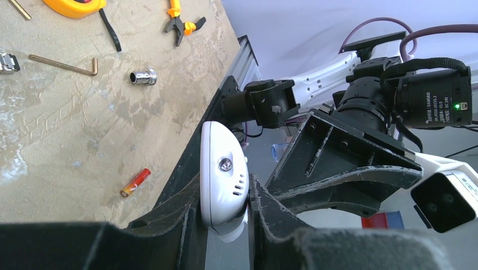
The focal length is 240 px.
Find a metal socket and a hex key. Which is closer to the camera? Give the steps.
Metal socket: pixel (144, 77), depth: about 31.0 cm
Hex key: pixel (63, 64), depth: about 23.6 cm
Comparison: 23.6 < 31.0
Closer: hex key
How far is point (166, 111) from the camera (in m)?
0.361
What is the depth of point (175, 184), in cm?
35.7
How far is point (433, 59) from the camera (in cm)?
23.3
